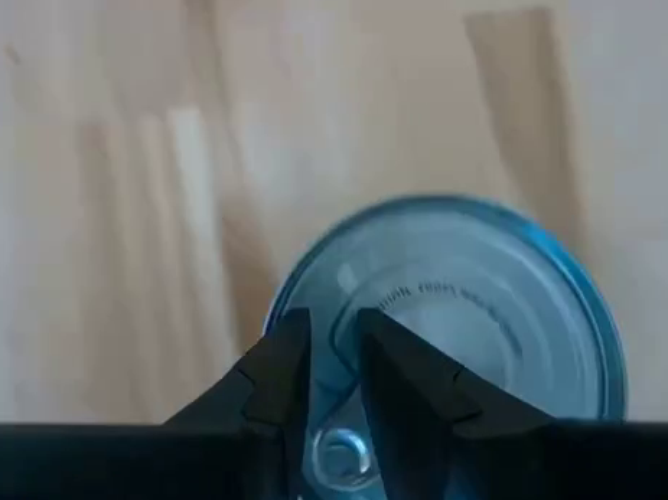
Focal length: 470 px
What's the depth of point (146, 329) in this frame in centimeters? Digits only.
13
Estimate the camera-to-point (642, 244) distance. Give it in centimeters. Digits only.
16
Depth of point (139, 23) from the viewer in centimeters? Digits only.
15
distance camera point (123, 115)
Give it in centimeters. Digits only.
14
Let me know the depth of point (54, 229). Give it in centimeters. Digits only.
13
